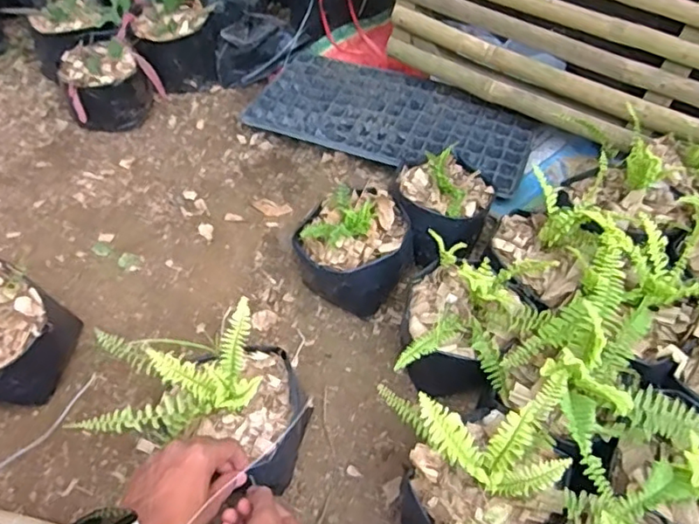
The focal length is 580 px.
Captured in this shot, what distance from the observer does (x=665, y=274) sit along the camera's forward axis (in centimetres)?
68.9

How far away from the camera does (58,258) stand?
0.914 m

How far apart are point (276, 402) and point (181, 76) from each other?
793mm

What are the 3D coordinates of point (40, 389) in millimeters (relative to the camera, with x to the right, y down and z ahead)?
(-403, 167, 754)

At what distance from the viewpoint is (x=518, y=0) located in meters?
0.962

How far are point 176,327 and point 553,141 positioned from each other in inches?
30.75

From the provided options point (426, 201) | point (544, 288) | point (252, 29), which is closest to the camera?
point (544, 288)

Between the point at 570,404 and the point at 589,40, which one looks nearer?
the point at 570,404

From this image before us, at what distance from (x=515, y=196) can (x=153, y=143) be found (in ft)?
2.254

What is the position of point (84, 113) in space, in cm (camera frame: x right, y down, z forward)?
(-47.4, -26.5, 103.2)

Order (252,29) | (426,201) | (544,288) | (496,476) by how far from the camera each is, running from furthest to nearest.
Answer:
(252,29)
(426,201)
(544,288)
(496,476)

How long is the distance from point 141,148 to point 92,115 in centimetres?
10.3

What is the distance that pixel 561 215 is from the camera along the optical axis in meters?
0.762

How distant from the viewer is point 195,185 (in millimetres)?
1041

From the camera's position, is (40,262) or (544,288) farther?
(40,262)

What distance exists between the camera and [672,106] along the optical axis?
0.926 meters

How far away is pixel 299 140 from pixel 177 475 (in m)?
0.733

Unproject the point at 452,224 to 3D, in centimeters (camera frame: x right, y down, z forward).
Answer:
(15.0, -5.4, 84.6)

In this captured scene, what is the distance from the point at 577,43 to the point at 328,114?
1.501ft

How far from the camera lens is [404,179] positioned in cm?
88.4

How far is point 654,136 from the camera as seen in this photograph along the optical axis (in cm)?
95.4

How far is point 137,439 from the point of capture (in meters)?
0.736
